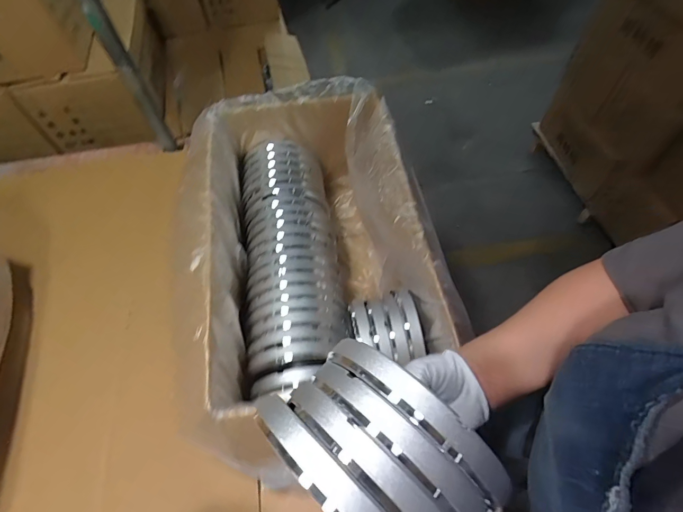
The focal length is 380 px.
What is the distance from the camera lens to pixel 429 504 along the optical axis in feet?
0.63

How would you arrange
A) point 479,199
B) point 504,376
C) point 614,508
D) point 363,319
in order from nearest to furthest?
point 614,508, point 504,376, point 363,319, point 479,199

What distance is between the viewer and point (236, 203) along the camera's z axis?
572 millimetres

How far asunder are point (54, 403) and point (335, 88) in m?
0.62

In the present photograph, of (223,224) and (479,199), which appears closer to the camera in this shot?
(223,224)

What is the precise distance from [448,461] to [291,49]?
3.726 ft

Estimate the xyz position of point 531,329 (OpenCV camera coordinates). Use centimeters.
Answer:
(17.5, 6.8, 35.4)

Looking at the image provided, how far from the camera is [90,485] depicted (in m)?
0.54

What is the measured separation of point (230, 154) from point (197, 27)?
2.478 ft

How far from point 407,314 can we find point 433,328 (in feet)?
0.16

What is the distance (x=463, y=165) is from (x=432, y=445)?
150.0 centimetres

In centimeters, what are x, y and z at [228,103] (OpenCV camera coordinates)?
(-16.8, -22.6, 56.8)

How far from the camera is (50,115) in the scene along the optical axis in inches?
33.30

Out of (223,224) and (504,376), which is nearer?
(504,376)

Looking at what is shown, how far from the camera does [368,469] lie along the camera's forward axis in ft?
0.64

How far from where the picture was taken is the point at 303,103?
57.3 centimetres

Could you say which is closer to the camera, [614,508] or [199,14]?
[614,508]

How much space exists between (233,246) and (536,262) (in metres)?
1.13

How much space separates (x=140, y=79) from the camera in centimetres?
67.0

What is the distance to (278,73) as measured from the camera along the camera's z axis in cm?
103.2

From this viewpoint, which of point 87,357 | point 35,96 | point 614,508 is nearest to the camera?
point 614,508

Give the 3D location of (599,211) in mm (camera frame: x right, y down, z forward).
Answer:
(859, -147, 1274)

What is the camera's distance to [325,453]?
0.622ft
